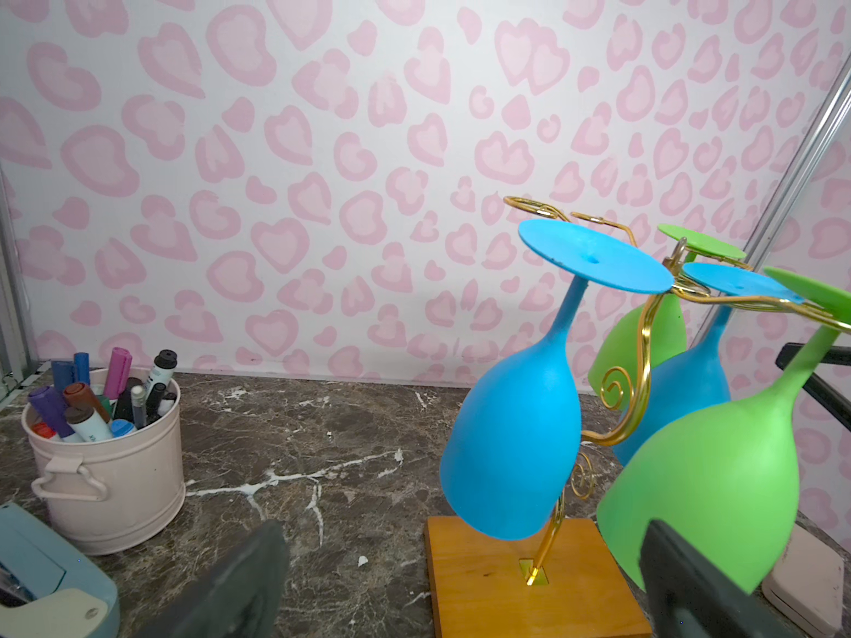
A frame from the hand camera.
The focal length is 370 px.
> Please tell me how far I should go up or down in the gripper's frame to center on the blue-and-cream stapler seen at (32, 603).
Down: 17.1 cm
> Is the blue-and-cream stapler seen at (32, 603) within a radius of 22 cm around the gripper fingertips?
No
